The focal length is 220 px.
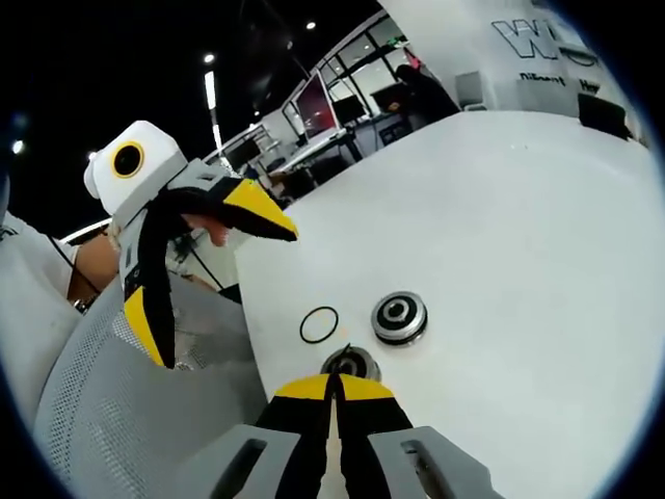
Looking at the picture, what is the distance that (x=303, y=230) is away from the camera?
0.409 meters

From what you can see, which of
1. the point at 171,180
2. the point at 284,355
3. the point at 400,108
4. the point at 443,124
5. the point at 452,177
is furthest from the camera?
the point at 400,108

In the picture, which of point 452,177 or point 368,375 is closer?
point 368,375

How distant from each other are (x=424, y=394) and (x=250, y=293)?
28.3 cm

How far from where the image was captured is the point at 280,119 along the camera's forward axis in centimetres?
447.8

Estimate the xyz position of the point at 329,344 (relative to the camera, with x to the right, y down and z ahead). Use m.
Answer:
(-0.004, 0.071, 0.184)

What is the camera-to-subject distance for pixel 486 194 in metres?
0.231

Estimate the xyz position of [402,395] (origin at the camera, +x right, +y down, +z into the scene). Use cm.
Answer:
(4.5, 8.7, 12.3)

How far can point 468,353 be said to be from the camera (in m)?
0.121

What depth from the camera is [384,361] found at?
0.489 feet

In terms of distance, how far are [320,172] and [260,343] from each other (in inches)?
101.12

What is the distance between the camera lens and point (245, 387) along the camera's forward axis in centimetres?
20.6

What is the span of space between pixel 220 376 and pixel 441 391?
0.727ft

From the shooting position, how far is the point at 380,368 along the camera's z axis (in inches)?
5.74

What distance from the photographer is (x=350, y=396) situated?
0.079 metres

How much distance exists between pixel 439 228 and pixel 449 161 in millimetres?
228

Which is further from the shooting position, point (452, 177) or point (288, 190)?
point (288, 190)

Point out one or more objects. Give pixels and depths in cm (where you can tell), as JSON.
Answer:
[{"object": "table", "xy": [499, 228], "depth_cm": 18.2}, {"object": "freed rubber ring", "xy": [319, 325]}]
